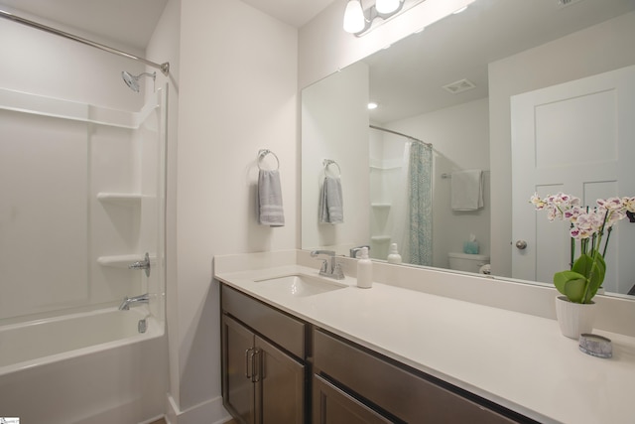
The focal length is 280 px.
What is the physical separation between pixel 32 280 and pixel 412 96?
2.72 metres

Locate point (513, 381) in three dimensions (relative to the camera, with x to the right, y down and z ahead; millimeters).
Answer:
(414, 358, 588)

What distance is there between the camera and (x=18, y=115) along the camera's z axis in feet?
6.22

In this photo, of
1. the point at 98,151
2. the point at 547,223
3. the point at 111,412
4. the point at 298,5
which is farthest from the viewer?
the point at 98,151

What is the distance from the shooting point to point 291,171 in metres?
2.01

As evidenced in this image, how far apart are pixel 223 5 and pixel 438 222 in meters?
1.77

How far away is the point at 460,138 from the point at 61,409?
2.27 meters

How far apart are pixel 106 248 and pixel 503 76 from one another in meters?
2.77

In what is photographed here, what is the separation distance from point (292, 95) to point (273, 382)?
5.84 ft

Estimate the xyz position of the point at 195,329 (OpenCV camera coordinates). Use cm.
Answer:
(-69, 67, 158)

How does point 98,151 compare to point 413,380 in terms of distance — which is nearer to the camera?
point 413,380

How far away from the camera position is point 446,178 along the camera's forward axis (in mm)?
1257

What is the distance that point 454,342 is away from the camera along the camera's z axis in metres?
0.78

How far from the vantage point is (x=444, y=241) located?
127 cm

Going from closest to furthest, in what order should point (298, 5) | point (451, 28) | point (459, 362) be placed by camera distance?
point (459, 362) → point (451, 28) → point (298, 5)

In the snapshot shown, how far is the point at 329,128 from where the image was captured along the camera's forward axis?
190 cm

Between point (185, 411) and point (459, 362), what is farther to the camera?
point (185, 411)

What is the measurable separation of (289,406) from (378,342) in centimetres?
57

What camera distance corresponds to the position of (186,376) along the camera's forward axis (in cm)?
154

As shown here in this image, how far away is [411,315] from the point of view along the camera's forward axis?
39.0 inches

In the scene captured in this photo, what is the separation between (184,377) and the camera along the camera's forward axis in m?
1.53

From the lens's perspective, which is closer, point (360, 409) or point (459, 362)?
point (459, 362)

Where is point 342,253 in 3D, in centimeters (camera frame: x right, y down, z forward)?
(16, 27, 178)
